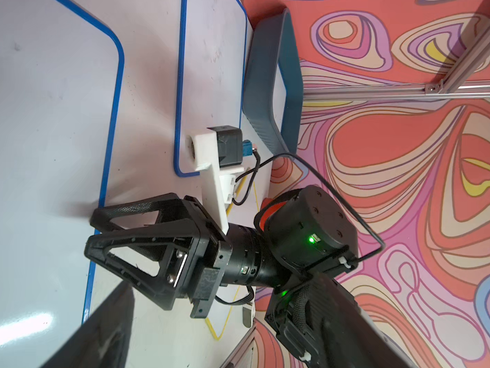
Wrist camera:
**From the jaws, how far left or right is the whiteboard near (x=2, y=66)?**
left 0.135 meters

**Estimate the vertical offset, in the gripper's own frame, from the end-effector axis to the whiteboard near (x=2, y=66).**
up 0.072 meters

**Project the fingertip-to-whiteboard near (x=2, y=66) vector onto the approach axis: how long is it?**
0.095 meters

